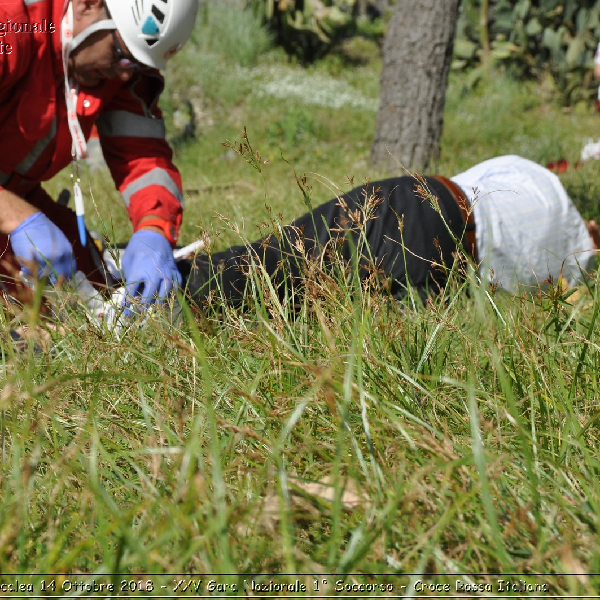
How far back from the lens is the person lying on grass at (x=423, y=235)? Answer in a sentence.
The camera is separated from the person lying on grass at (x=423, y=235) by 2.08 m.
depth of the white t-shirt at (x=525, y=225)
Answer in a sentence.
Relative to the camera, the white t-shirt at (x=525, y=225) sits at a depth of 2.20 m.
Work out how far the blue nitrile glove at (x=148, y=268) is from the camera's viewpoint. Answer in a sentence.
The camera sees the blue nitrile glove at (x=148, y=268) at a depth of 2.16 m.
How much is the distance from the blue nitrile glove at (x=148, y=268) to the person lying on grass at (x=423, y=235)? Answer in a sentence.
distance from the blue nitrile glove at (x=148, y=268) to the person lying on grass at (x=423, y=235) is roughly 0.61 m
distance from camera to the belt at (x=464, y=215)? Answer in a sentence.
Looking through the camera, the belt at (x=464, y=215) is about 2.15 m away.
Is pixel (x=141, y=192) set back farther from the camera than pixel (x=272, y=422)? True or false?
true
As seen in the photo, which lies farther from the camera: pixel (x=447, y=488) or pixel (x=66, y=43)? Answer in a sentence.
Of pixel (x=447, y=488) and pixel (x=66, y=43), the one farther from the camera is pixel (x=66, y=43).
